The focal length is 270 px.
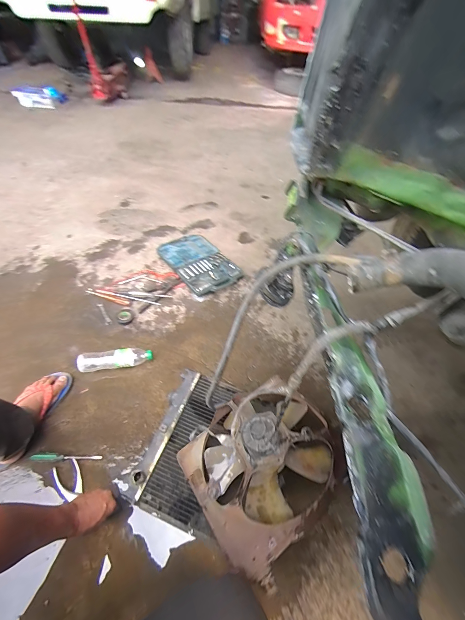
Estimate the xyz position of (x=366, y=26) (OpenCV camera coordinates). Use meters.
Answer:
(0.116, -0.244, 0.231)

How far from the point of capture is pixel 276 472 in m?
0.543

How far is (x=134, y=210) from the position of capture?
1.414 m

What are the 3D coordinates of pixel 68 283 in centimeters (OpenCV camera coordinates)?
(-65.5, -10.6, 106.9)

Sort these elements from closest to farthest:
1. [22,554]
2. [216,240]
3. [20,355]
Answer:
[22,554], [20,355], [216,240]

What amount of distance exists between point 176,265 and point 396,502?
3.452 feet

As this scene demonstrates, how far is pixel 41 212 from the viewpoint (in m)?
1.358

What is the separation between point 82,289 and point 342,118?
1046 millimetres

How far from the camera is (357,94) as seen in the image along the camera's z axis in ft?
0.884

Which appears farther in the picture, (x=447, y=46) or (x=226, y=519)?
(x=226, y=519)

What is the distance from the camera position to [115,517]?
613mm

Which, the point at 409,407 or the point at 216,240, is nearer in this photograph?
the point at 409,407

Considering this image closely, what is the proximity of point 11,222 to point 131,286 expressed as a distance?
74.2 centimetres

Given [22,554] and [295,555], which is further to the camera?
[295,555]

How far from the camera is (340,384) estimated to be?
0.930 feet

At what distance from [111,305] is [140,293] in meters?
0.113

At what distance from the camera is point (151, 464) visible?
2.092ft

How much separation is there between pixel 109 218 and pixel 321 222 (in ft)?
4.119

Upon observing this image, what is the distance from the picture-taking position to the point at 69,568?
22.28 inches

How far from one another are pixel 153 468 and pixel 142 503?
0.233ft

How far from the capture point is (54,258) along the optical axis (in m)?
1.153

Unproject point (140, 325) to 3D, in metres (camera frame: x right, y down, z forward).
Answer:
(-0.335, 0.058, 0.969)

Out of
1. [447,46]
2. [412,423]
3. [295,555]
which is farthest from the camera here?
[412,423]
